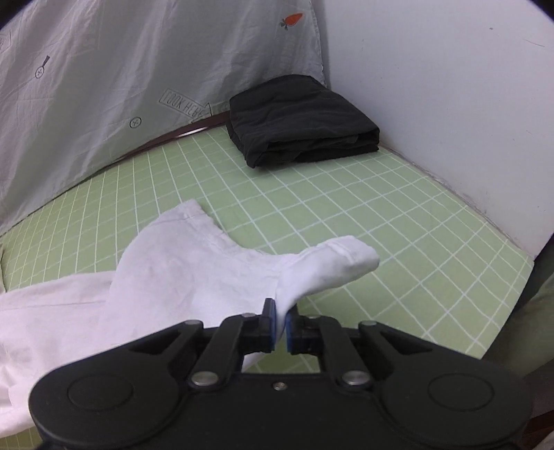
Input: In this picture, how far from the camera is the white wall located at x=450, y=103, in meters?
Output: Close to 0.308 meters.
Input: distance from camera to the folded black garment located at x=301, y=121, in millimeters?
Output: Around 419 millimeters.
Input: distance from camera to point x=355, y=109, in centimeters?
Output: The depth is 44.0 centimeters.
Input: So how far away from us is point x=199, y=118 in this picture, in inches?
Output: 21.3 inches.
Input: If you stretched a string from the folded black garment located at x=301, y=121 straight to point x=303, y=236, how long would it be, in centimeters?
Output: Best guess: 23.0 centimeters.
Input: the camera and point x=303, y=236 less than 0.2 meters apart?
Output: no
